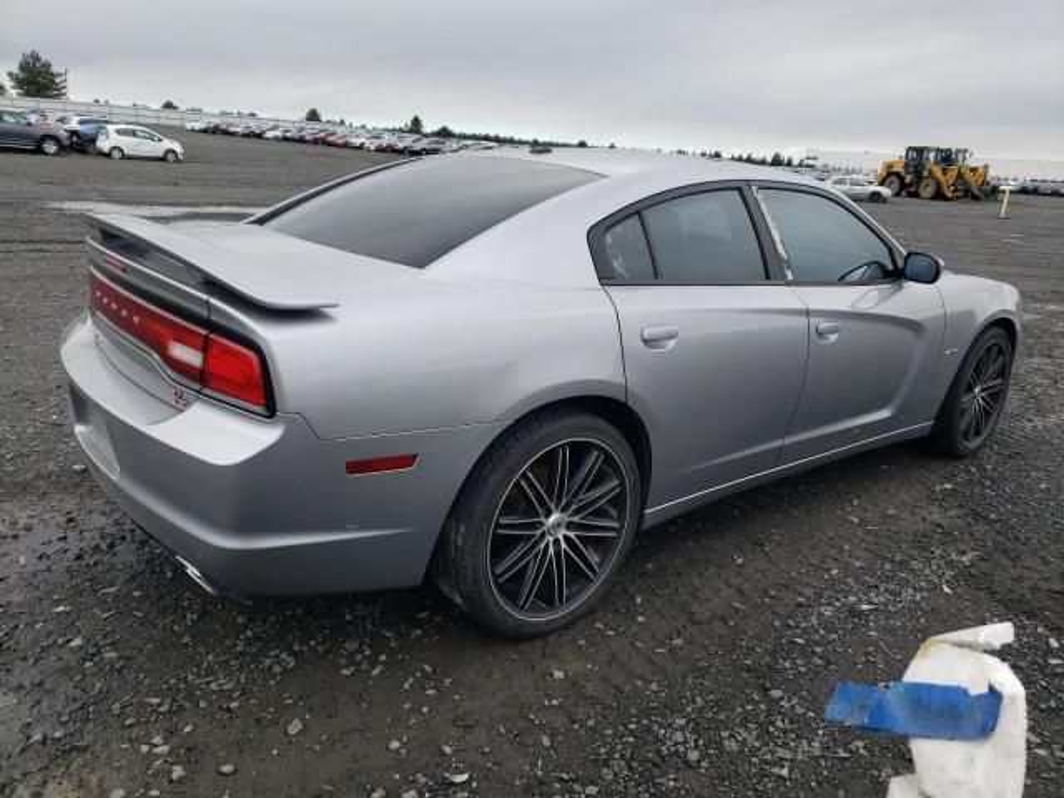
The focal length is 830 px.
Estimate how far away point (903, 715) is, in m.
1.382
